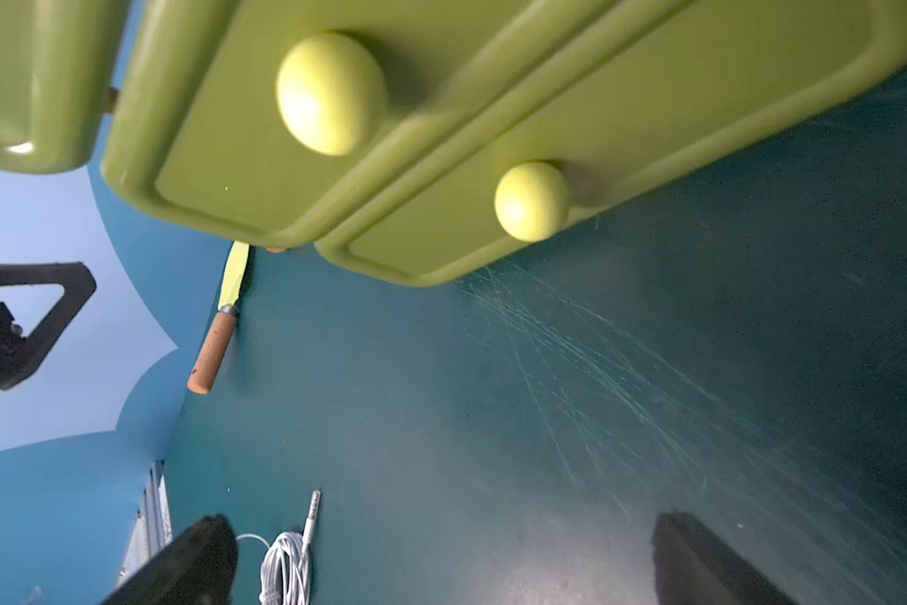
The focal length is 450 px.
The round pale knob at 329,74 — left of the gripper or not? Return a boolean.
True
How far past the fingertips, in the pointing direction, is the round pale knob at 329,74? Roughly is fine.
4 cm.
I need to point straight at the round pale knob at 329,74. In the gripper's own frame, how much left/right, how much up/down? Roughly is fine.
Left by 2 cm, up by 8 cm.
